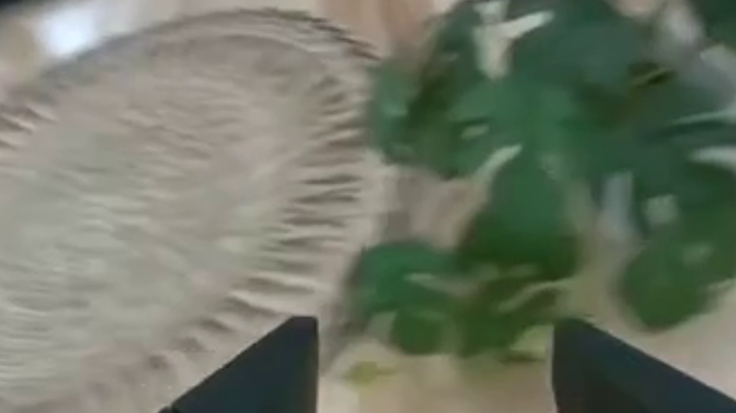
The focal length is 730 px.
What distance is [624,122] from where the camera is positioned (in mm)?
256

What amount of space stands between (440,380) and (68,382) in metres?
0.187

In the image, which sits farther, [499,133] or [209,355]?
[209,355]

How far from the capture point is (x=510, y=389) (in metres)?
0.298

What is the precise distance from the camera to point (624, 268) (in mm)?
248

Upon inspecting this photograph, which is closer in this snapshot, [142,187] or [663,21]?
[663,21]

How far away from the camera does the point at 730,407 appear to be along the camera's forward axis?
7.5 cm

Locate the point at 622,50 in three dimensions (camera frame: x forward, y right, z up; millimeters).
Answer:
(257, 90, 55)

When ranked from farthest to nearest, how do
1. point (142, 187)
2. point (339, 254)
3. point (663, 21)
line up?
point (142, 187) > point (339, 254) > point (663, 21)

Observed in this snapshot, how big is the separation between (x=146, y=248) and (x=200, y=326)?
0.071 m

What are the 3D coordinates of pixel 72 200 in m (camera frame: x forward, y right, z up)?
(0.451, -0.183, 0.003)

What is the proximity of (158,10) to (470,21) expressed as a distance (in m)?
0.377

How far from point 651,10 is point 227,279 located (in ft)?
0.771

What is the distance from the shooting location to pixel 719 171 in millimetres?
247

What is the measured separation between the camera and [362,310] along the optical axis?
0.949 ft

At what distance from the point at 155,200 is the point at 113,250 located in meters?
0.038

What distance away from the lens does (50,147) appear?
1.629 ft

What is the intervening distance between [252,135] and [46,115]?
0.182 meters

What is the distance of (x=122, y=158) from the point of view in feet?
1.528

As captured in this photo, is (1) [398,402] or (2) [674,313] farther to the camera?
(1) [398,402]

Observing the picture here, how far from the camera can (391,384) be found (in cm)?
31.4

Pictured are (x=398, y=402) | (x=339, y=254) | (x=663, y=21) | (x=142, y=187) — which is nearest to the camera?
(x=663, y=21)

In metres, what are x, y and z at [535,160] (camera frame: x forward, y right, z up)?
(0.262, 0.060, 0.017)
